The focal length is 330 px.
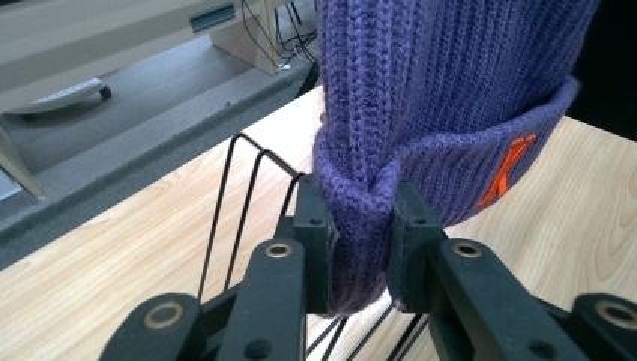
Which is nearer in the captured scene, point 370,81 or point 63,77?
point 370,81

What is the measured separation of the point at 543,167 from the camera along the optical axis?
436 millimetres

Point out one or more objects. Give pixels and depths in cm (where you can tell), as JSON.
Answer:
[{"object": "cuff", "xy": [361, 226], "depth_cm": 8.1}, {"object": "wire rack", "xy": [248, 203]}]

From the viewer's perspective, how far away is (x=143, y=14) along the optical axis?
1184 millimetres

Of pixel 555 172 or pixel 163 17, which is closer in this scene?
pixel 555 172

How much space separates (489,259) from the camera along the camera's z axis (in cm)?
6.5

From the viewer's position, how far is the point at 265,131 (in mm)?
497

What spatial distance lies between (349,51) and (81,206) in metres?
1.40

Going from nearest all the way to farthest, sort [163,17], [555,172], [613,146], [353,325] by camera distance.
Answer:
[353,325]
[555,172]
[613,146]
[163,17]

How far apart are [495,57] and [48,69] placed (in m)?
1.37

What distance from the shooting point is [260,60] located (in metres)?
1.75

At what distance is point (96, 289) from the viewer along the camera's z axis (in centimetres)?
33.3

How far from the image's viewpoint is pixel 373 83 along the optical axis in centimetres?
7.3

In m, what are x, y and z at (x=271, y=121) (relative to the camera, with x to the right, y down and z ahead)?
(-0.075, -0.094, 0.516)

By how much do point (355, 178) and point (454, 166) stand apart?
0.164 feet

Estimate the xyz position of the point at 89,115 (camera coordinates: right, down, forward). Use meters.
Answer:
(-1.079, -0.309, 1.520)

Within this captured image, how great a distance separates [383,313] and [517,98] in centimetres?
24.1

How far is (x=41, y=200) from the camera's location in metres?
1.18
